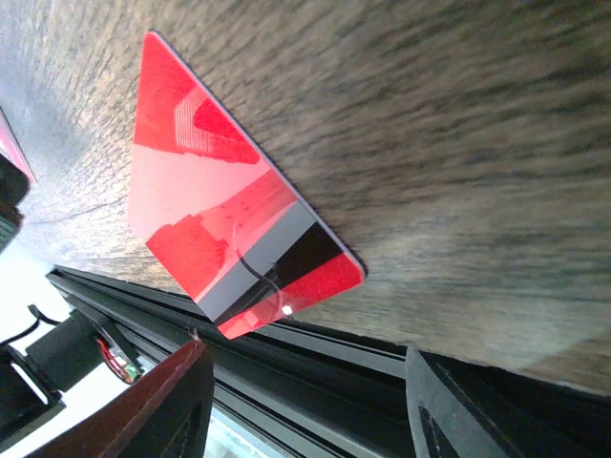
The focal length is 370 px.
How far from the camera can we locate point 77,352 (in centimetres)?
38.3

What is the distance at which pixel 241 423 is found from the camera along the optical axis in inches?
7.75

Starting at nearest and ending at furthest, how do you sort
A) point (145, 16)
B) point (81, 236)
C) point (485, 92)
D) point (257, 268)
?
point (485, 92) → point (145, 16) → point (257, 268) → point (81, 236)

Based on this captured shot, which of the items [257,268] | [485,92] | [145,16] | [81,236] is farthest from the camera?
[81,236]

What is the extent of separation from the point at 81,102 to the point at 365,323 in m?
0.087

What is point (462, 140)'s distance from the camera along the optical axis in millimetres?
36

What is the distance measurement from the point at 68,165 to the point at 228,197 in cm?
9.6

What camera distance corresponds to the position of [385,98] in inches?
1.54

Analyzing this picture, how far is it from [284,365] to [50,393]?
35.0 cm

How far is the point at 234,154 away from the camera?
6.3 cm

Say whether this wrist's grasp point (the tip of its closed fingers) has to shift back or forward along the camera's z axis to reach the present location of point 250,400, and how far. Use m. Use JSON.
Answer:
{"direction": "forward", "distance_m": 0.064}

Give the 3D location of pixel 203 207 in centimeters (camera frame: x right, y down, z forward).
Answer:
(-2.2, -0.5, 8.2)

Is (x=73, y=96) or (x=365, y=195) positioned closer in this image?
(x=365, y=195)

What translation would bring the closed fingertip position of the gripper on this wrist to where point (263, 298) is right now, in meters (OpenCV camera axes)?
(-0.011, -0.018, -0.006)

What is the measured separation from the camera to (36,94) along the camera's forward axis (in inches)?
4.39

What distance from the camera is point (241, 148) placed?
0.200 feet

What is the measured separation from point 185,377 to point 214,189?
0.040m

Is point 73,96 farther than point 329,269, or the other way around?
point 73,96

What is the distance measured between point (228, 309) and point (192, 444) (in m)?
0.036

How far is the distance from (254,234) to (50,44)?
66 mm

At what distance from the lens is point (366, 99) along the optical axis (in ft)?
0.134

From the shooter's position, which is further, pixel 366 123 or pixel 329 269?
pixel 329 269

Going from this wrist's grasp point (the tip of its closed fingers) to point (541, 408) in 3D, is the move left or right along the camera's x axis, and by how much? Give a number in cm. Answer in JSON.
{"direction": "right", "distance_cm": 4.4}

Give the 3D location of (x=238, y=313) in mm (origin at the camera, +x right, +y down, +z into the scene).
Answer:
(-19, 24, 107)

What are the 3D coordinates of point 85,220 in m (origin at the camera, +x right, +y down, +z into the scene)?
(-0.100, -0.004, 0.170)

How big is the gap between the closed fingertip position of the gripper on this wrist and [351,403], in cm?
3.1

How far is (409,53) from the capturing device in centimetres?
3.5
